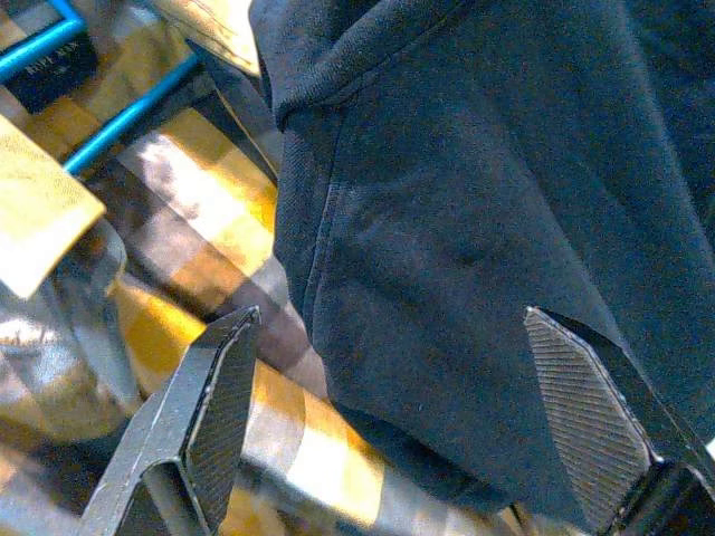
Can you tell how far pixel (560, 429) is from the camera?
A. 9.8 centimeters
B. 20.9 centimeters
A
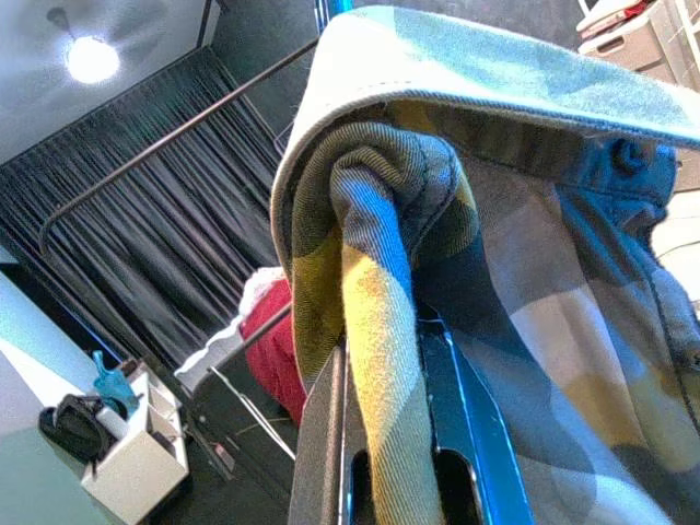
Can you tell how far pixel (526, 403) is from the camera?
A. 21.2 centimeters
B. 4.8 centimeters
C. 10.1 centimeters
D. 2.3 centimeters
C
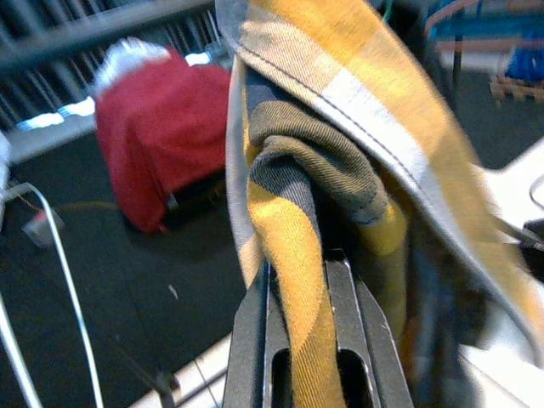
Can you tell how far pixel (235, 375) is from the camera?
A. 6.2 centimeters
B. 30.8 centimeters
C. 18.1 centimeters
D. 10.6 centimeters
A
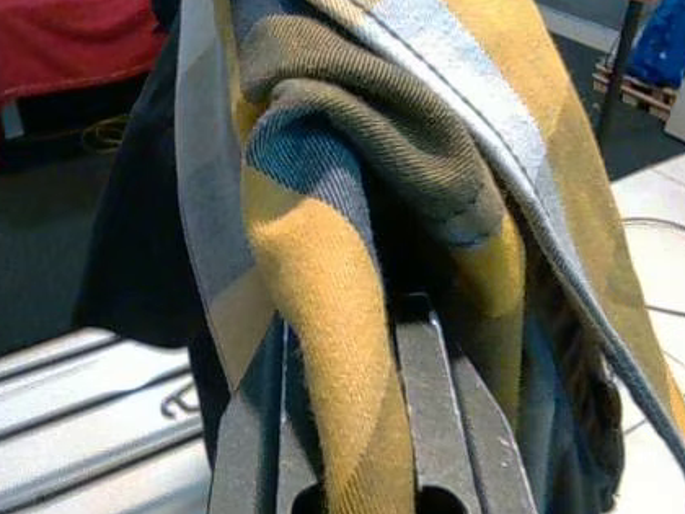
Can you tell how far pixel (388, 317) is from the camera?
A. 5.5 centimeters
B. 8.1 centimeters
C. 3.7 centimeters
B
